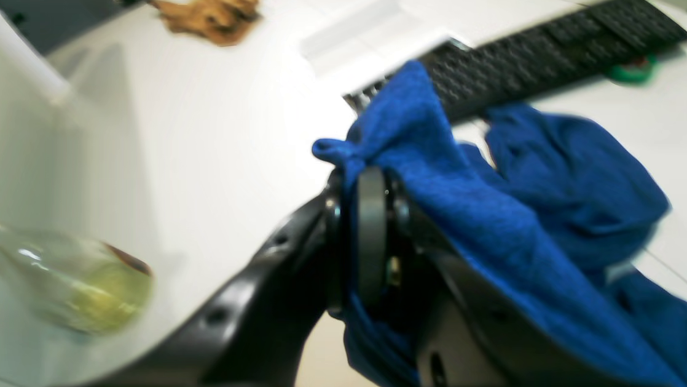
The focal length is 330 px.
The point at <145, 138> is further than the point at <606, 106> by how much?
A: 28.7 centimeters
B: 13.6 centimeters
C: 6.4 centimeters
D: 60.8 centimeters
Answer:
A
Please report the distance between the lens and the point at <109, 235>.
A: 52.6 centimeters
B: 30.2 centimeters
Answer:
A
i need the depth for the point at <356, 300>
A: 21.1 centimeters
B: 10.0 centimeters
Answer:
B
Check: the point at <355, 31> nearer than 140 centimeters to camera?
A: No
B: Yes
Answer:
B
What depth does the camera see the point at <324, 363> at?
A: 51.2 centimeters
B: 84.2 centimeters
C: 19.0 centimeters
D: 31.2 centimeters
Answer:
D
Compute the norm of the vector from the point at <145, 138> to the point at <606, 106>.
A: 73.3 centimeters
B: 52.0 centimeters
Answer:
A
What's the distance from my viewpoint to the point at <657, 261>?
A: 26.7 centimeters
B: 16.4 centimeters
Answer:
A
